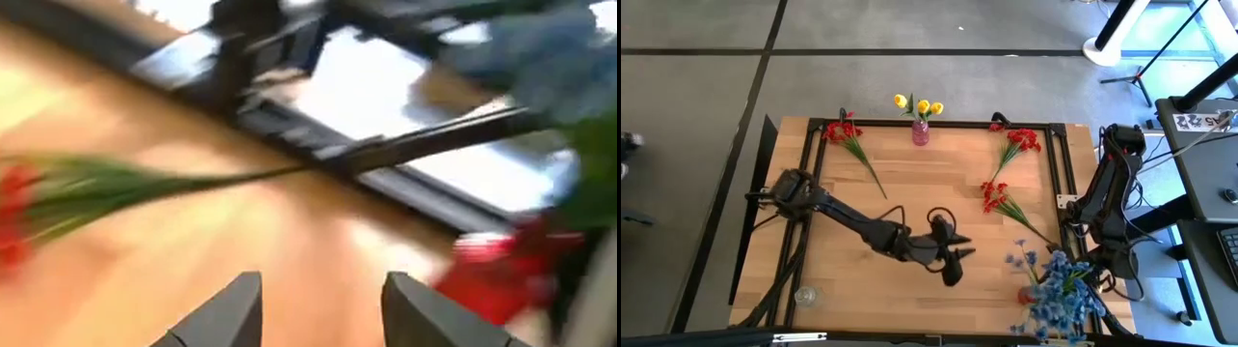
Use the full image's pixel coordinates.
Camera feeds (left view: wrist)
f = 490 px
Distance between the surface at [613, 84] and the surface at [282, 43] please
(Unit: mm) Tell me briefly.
Straight line: 269 mm.
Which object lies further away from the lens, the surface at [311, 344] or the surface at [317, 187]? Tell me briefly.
Probably the surface at [317, 187].
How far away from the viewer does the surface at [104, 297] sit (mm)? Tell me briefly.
It's roughly 289 mm from the lens.
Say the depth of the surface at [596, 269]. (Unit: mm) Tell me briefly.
Somewhere near 421 mm.
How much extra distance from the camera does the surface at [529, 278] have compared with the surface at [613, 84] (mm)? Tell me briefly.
My estimate is 66 mm.
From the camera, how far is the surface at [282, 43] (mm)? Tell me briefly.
Maybe 445 mm.
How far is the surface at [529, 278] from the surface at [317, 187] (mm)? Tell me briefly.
Straight line: 205 mm.
